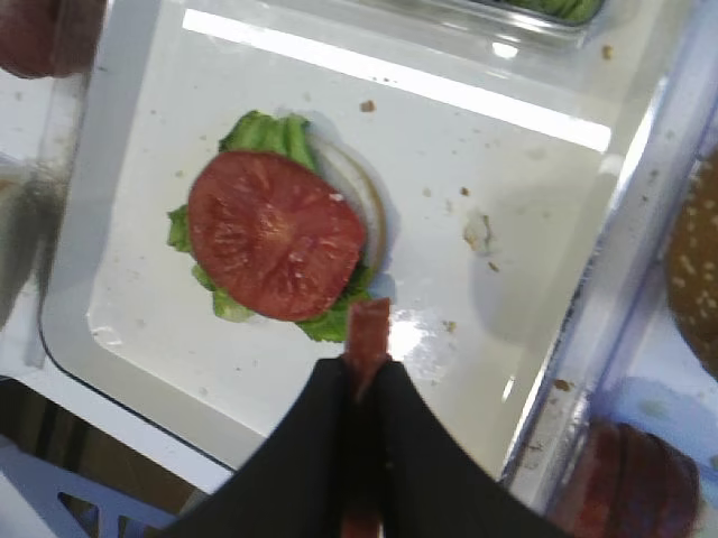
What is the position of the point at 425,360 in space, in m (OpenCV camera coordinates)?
(0.030, 0.051, 0.260)

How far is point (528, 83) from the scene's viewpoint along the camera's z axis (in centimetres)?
23.6

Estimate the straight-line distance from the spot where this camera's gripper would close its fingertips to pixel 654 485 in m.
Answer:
0.126

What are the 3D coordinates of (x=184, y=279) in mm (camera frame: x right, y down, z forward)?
(-97, 15, 301)

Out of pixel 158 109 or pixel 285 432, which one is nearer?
pixel 285 432

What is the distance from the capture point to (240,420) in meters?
0.296

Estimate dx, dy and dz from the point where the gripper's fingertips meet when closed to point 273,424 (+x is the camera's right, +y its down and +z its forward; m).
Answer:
(-0.047, 0.058, 0.170)

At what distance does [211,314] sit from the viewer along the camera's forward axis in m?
0.297

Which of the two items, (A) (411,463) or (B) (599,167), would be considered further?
(B) (599,167)

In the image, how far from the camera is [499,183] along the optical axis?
9.56 inches

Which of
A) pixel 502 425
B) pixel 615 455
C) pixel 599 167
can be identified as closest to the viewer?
pixel 615 455

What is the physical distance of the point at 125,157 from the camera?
307 mm

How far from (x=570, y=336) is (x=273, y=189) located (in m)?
0.144

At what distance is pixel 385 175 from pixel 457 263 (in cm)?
5.4

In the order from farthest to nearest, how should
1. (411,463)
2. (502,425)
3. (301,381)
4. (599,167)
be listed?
(301,381), (502,425), (599,167), (411,463)

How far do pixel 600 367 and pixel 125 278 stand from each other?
0.828 feet

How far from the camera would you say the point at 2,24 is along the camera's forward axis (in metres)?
0.264

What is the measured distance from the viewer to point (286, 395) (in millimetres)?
285

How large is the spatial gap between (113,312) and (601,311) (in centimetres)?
26.0

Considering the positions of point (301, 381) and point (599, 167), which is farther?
point (301, 381)

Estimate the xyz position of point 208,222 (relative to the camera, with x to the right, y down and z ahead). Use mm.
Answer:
(-68, -13, 241)

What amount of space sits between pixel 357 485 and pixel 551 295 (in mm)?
161

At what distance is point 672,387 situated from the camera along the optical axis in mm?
229

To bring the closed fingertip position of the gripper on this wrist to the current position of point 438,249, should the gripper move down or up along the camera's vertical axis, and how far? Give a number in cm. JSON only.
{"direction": "up", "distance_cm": 3.4}

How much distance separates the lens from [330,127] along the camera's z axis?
0.267m

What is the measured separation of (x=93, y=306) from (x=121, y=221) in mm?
55

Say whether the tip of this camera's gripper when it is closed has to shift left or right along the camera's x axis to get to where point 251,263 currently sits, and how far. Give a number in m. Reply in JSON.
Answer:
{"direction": "left", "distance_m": 0.048}
